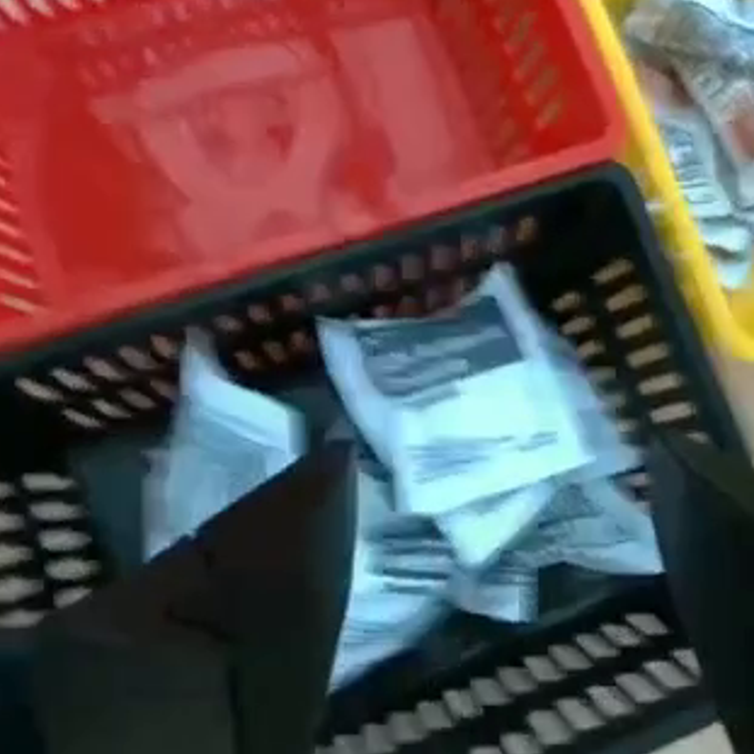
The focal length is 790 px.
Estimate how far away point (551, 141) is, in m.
0.19
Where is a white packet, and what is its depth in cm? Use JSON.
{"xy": [447, 379], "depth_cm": 18.0}
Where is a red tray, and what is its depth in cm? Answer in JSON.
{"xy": [175, 83], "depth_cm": 21.7}
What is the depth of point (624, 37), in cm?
22.1
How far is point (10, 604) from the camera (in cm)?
15.2
